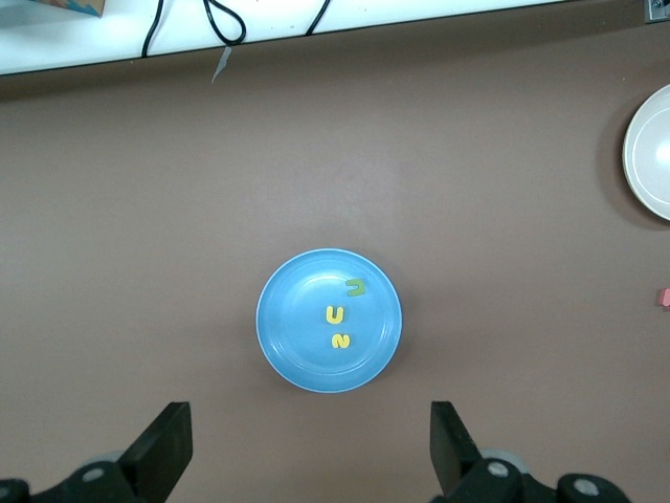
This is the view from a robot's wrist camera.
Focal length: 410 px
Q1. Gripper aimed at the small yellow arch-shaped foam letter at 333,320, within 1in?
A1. Nope.

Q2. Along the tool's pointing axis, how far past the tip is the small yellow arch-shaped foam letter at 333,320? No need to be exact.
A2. 16in.

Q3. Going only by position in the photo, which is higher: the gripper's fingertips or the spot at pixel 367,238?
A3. The spot at pixel 367,238.

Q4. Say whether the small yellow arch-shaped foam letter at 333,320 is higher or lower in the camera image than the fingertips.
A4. Higher.

